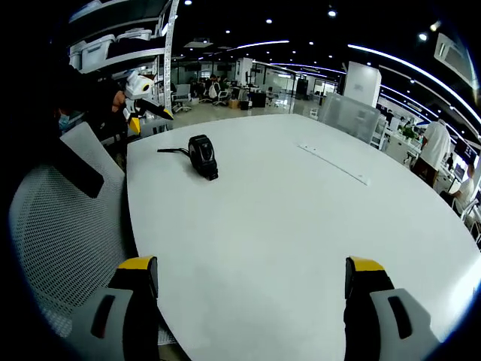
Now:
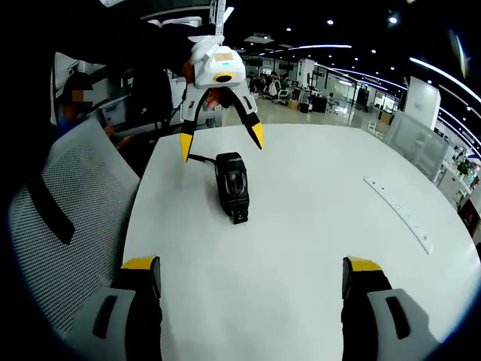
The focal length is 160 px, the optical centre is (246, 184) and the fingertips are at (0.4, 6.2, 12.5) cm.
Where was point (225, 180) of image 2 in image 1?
[200, 149]
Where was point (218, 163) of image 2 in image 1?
[191, 142]
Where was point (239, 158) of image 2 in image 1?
[205, 137]
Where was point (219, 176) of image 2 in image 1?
[194, 149]
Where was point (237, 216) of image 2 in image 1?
[211, 175]
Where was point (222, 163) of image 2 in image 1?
[194, 141]
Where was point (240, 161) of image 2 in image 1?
[206, 138]
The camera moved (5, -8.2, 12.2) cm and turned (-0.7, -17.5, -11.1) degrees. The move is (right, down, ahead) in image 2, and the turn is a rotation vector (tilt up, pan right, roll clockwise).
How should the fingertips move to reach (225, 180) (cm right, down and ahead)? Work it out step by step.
Match in image 1: (200, 149)
Lens distortion: too large to triangulate
Depth ≈ 23.5 cm
Right of the camera = (x − centre x) × depth ÷ focal length = (225 − 246) × 23.5 ÷ 160 = -3.1 cm
Down from the camera = (y − centre y) × depth ÷ focal length = (180 − 184) × 23.5 ÷ 160 = -0.6 cm
Offset = (right, down, depth) − fingertips = (-3.1, -0.6, 23.5) − (0.4, 6.2, 12.5) = (-3.5, -6.8, 11.0) cm
Between the fingers? no
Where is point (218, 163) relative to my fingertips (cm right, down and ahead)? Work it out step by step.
Match in image 1: (191, 142)
Lens distortion: too large to triangulate
Depth ≈ 24.6 cm
Right of the camera = (x − centre x) × depth ÷ focal length = (218 − 246) × 24.6 ÷ 160 = -4.3 cm
Down from the camera = (y − centre y) × depth ÷ focal length = (163 − 184) × 24.6 ÷ 160 = -3.2 cm
Offset = (right, down, depth) − fingertips = (-4.3, -3.2, 24.6) − (0.4, 6.2, 12.5) = (-4.7, -9.4, 12.1) cm
Between the fingers? no
